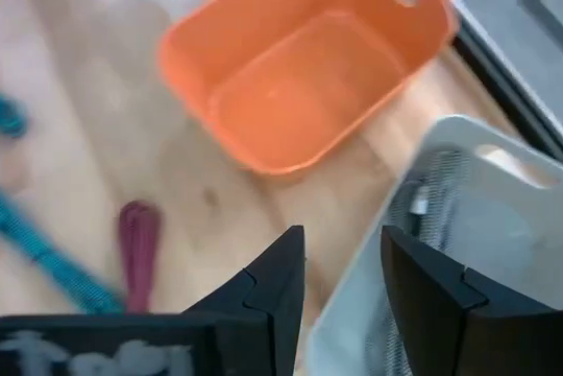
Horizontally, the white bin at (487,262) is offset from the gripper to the right.
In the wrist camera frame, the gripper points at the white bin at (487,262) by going down.
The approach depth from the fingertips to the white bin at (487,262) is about 0.14 metres.
